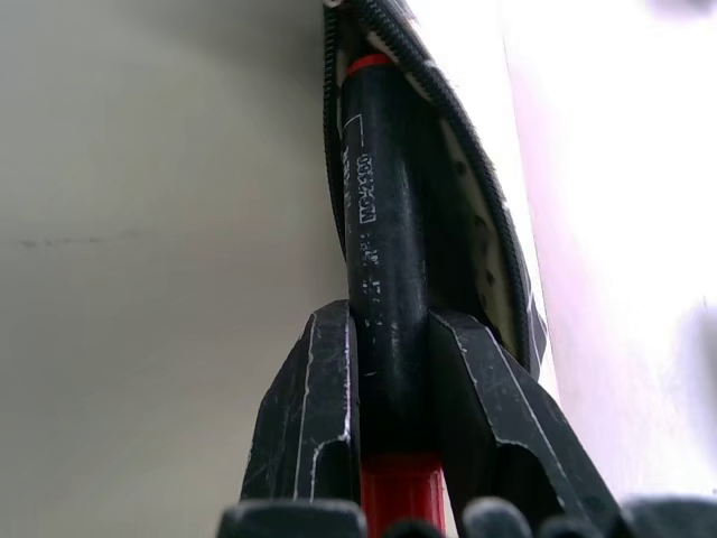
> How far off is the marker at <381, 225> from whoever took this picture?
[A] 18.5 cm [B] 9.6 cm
[B]
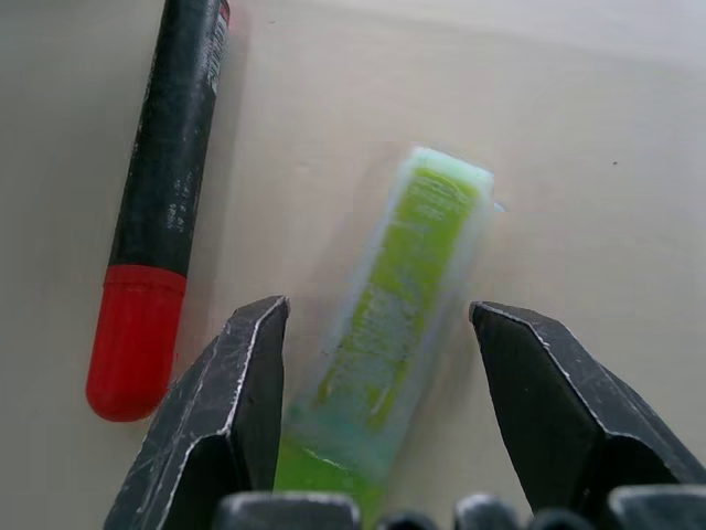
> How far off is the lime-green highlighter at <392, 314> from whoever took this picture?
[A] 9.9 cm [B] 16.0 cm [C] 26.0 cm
[A]
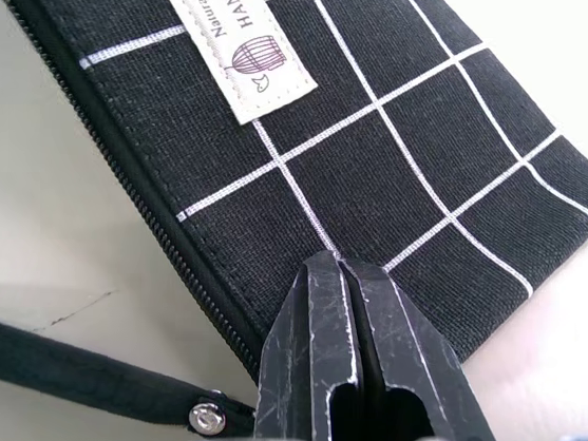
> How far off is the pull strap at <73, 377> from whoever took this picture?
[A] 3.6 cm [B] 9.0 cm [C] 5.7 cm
[B]
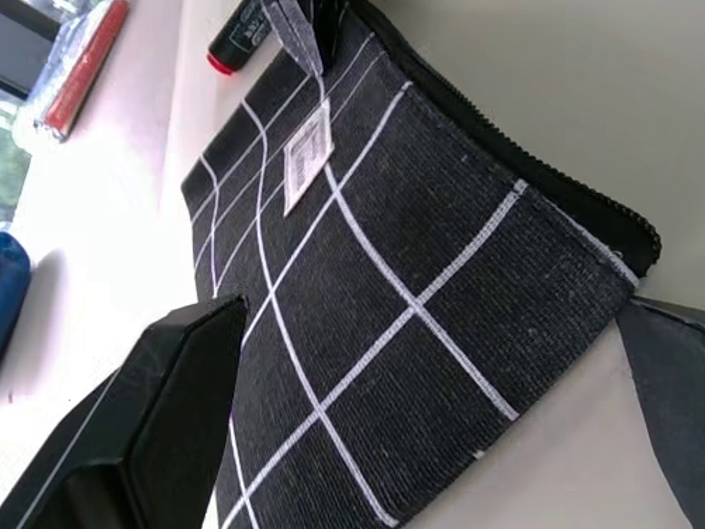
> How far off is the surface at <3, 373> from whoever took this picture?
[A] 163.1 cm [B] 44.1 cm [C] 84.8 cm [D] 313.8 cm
[B]
